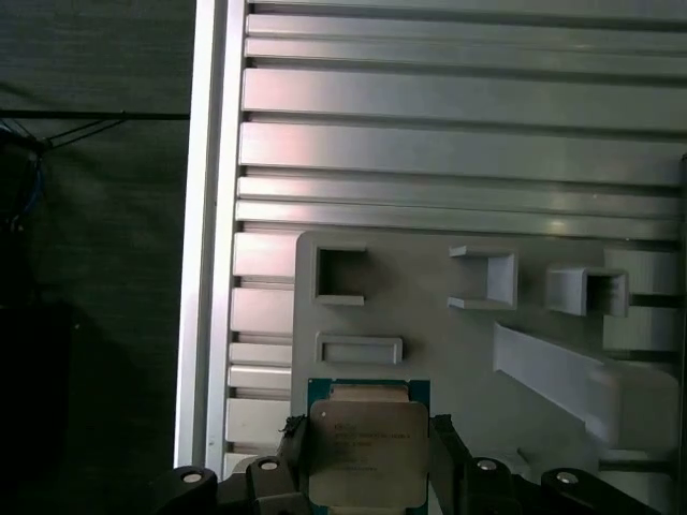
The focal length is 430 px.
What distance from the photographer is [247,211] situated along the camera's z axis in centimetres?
30.7

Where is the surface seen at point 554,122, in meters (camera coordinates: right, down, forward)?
(0.154, -0.100, 0.305)

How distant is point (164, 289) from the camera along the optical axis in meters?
1.140

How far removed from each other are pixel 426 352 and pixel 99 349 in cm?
111.4

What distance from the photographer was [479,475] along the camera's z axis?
105 millimetres

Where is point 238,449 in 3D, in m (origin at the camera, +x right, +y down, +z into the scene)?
(-0.074, 0.135, 0.306)

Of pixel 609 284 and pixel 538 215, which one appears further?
pixel 538 215

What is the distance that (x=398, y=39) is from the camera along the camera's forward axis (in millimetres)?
307

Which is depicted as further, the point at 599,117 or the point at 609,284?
the point at 599,117

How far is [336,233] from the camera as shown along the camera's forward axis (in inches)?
11.95

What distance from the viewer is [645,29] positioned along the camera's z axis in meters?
0.306

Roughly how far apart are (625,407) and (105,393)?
126.0 cm

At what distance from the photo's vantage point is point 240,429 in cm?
30.5

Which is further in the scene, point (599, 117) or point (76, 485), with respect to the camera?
point (76, 485)

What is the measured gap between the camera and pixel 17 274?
1127mm

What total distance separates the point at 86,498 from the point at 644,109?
4.720ft

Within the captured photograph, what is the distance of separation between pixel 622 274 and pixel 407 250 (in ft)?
0.437

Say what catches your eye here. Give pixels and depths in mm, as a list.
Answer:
- cpu (367, 440): 150 mm
- grey holder plate (429, 355): 297 mm
